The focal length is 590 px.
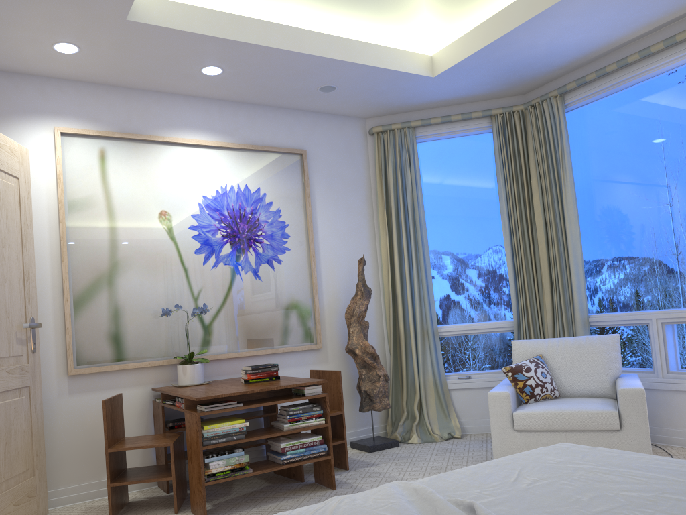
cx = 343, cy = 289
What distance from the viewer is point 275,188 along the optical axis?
423 cm

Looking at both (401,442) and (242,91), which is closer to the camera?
(242,91)

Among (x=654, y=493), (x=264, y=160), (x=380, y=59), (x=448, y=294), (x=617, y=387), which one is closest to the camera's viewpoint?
(x=654, y=493)

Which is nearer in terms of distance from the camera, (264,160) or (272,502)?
(272,502)

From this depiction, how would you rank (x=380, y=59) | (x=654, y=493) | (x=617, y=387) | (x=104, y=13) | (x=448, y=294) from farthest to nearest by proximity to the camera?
(x=448, y=294)
(x=380, y=59)
(x=617, y=387)
(x=104, y=13)
(x=654, y=493)

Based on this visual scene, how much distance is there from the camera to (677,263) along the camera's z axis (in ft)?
11.9

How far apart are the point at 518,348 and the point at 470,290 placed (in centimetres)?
91

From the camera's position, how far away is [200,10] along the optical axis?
10.4 feet

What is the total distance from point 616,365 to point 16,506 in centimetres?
331

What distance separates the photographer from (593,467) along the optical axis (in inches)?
56.1

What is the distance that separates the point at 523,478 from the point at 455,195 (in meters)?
3.48

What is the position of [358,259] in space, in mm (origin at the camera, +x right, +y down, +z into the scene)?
(115, -216, 4348)

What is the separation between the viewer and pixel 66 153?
3.53m

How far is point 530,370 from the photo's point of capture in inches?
138

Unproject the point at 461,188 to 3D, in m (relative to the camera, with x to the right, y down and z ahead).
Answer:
(0.92, -0.78, 4.61)

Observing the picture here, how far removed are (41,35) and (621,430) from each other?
3612 millimetres

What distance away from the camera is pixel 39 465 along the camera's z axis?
3.14m

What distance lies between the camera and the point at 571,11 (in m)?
3.25

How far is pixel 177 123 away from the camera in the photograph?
391cm

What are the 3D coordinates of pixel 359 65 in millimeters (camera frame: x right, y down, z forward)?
(103, -1402, 3716)

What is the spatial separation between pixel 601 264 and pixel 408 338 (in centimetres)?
146

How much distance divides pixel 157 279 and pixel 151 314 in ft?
0.75

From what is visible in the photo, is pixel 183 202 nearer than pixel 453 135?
Yes
